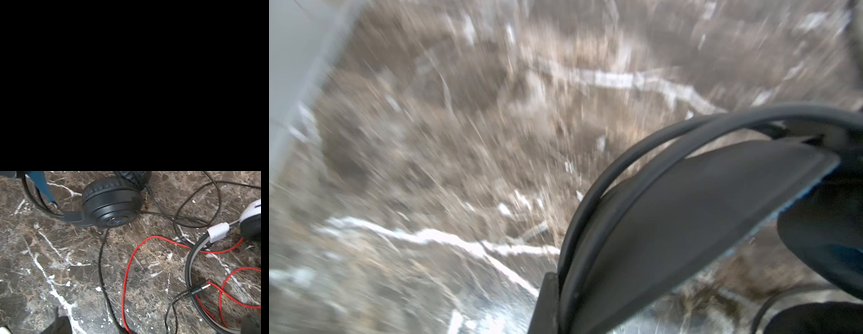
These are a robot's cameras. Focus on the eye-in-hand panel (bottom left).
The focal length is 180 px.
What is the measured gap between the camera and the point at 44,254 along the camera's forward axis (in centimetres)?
40.7

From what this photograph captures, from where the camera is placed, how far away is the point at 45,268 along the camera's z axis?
0.40 m

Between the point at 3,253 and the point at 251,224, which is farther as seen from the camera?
the point at 3,253

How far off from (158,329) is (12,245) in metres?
0.35

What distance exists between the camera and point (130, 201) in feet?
0.89

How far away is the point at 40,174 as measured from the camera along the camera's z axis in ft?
1.07

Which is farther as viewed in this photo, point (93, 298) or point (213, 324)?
point (93, 298)

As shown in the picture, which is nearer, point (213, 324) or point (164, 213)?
point (213, 324)

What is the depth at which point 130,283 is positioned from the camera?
350mm

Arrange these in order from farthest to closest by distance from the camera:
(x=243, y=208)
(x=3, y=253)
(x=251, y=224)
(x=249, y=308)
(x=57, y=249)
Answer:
(x=3, y=253) > (x=57, y=249) > (x=243, y=208) > (x=249, y=308) > (x=251, y=224)

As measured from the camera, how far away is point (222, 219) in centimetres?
32.7

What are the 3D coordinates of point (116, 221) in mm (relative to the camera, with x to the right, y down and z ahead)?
(-21, -48, 287)

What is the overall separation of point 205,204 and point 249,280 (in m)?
0.16

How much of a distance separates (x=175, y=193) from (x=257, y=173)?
18.2 centimetres

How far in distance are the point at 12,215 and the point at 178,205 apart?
385 mm

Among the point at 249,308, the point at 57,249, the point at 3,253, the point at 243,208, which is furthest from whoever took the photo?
the point at 3,253

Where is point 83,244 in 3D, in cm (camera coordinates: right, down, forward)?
(-9.4, -2.0, 39.0)

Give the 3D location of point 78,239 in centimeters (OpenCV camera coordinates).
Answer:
(-10.7, -2.9, 39.5)

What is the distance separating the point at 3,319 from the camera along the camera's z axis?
1.310 ft

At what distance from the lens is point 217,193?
0.34m

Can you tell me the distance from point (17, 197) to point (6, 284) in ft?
0.62

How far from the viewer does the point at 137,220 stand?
371 mm

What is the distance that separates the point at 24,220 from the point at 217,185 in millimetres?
439
